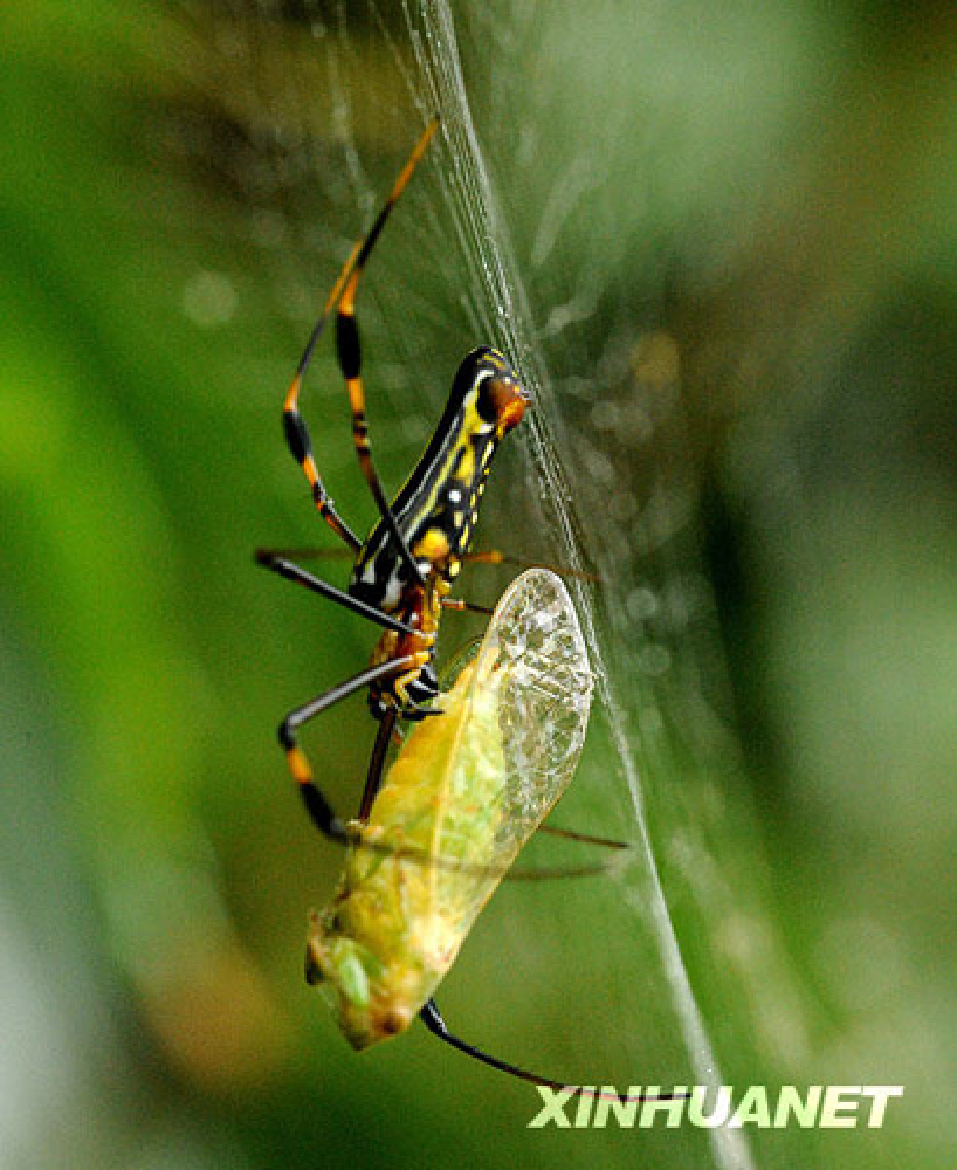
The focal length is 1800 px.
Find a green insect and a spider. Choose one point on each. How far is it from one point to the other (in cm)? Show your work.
Green insect: at (457, 817), depth ≈ 15.4 cm
Spider: at (405, 525), depth ≈ 17.1 cm
Difference across the image ≈ 2.6 cm
Depth difference = 17.1 − 15.4 = 1.7 cm
Straight-line distance = √(difference across the image² + depth difference²) = √(2.6² + 1.7²) = 3.1 cm
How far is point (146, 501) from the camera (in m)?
0.21
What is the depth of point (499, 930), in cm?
22.1
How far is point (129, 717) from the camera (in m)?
0.21
